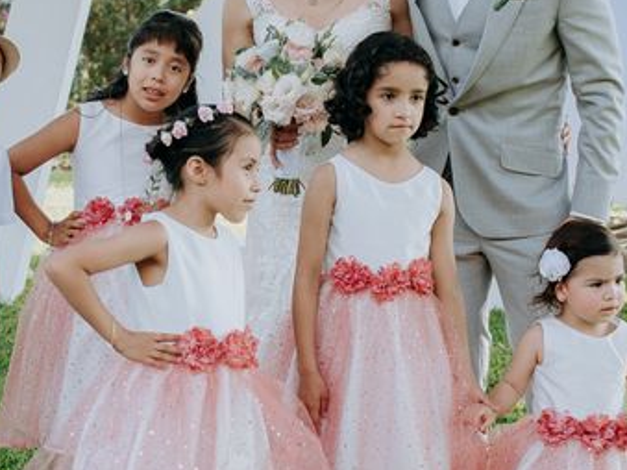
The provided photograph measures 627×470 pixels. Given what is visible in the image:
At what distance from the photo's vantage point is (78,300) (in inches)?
114

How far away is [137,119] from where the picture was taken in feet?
11.8

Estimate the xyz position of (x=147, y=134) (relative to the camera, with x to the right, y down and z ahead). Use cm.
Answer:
(-53, -32, 359)

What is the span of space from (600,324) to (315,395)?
0.85m

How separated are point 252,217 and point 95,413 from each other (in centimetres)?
91

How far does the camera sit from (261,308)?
356 centimetres

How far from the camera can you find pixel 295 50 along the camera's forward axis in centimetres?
346

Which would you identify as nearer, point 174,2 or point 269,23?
point 269,23

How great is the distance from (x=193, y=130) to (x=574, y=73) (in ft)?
3.97

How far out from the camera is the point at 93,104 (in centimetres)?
361

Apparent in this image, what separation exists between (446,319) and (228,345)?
699 millimetres

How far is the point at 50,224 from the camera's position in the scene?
3.57 meters

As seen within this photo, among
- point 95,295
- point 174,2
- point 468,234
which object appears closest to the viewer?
point 95,295

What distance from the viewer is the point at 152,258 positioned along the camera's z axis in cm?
299

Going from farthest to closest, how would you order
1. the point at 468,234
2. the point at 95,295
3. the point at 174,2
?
the point at 174,2, the point at 468,234, the point at 95,295

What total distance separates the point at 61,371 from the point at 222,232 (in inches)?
33.2

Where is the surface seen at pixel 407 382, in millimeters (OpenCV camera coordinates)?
(260, 406, 3188)

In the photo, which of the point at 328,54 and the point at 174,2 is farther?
the point at 174,2

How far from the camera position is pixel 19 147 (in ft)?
11.8

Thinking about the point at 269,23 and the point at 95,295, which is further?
the point at 269,23

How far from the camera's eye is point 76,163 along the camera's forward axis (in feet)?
11.9

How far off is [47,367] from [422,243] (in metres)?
1.28

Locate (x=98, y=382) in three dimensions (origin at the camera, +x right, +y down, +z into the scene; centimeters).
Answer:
(-60, 41, 317)
